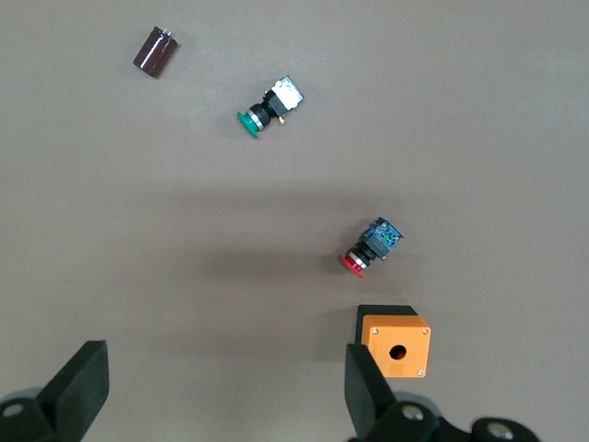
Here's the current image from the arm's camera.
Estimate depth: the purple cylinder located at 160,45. 469 mm
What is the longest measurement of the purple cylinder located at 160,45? 52 mm
